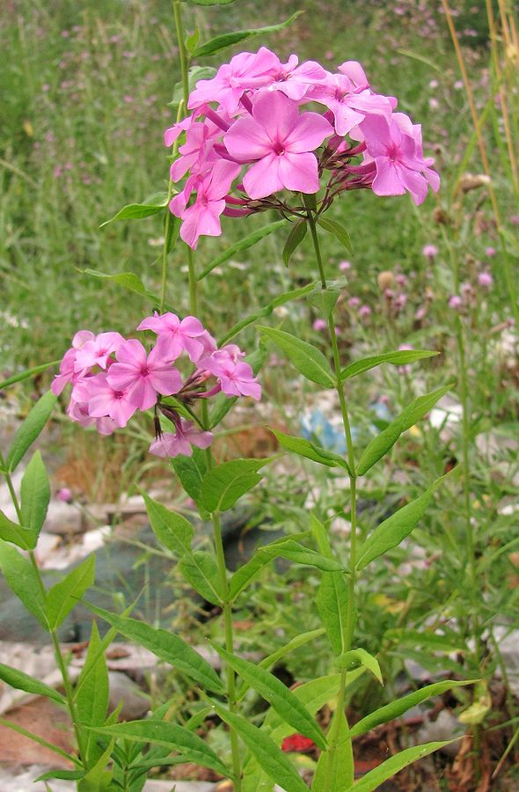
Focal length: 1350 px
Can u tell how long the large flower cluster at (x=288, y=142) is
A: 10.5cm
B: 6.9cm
B

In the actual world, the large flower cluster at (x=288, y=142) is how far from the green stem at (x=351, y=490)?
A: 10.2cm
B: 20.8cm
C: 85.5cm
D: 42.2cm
A

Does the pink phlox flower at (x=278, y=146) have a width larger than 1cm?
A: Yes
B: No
A

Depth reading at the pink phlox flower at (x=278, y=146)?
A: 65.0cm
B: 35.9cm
B

